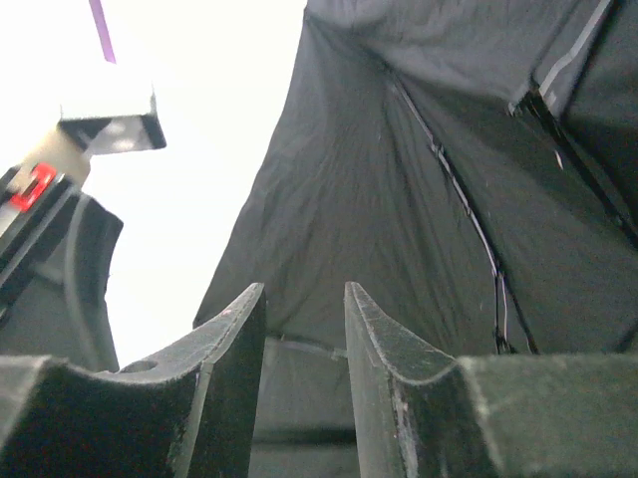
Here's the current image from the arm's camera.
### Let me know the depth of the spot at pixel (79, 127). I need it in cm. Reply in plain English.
In this image, the depth of the spot at pixel (79, 127) is roughly 17.3cm.

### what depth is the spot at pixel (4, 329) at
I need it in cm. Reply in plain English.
The spot at pixel (4, 329) lies at roughly 16.1cm from the camera.

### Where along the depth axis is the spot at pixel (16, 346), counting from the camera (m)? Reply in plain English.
From the viewpoint of this photo, the spot at pixel (16, 346) is 0.161m away.

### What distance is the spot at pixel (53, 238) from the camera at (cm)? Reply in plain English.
Seen from the camera, the spot at pixel (53, 238) lies at a depth of 16.4cm.

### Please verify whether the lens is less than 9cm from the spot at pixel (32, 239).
No

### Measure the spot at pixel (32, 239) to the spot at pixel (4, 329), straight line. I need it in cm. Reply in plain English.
A string stretched from the spot at pixel (32, 239) to the spot at pixel (4, 329) would measure 4.1cm.

